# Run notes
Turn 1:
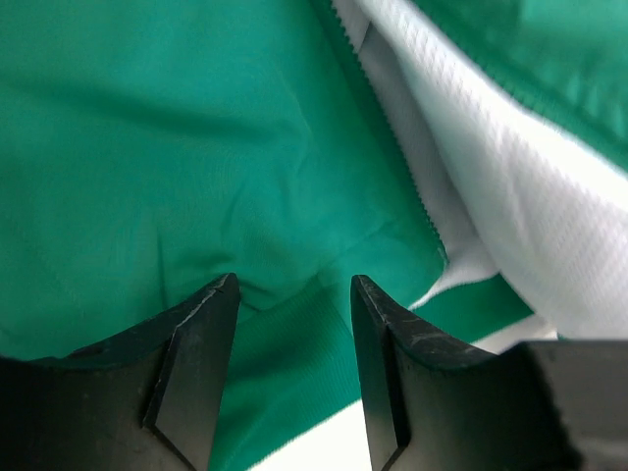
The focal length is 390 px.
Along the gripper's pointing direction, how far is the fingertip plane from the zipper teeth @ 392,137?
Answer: 2.2 inches
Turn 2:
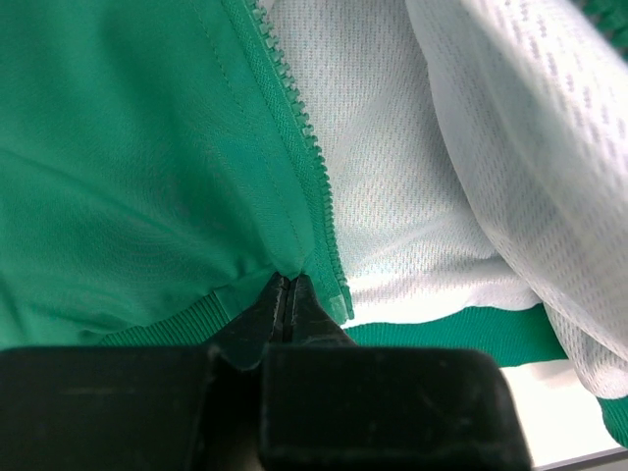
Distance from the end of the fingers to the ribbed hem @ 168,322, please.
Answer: 2.0 inches
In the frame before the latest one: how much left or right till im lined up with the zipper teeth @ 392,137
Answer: right by 1.6 inches
